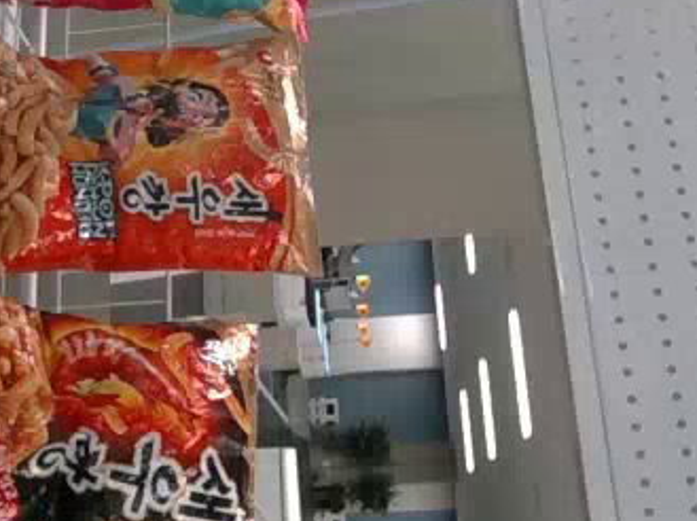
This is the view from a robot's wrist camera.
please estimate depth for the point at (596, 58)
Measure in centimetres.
Looks like 58.2 cm.
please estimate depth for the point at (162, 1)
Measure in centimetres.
Looks like 55.7 cm.
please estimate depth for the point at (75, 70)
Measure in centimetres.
Looks like 53.4 cm.
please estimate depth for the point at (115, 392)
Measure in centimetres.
Looks like 43.7 cm.
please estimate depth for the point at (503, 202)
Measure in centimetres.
Looks like 211.9 cm.
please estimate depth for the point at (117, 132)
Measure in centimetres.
Looks like 50.2 cm.
